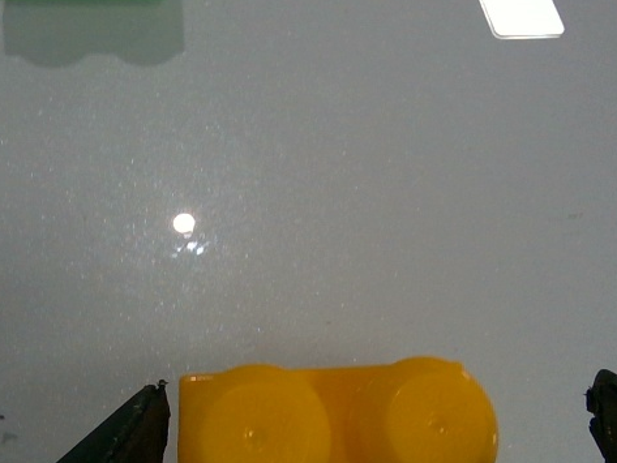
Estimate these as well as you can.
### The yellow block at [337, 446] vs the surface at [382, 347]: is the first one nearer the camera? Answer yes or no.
yes

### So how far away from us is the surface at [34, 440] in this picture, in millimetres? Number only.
134

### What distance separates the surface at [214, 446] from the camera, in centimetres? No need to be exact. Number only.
8

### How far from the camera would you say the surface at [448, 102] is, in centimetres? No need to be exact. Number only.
21

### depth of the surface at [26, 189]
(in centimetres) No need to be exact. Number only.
17

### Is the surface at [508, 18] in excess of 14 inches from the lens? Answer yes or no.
no

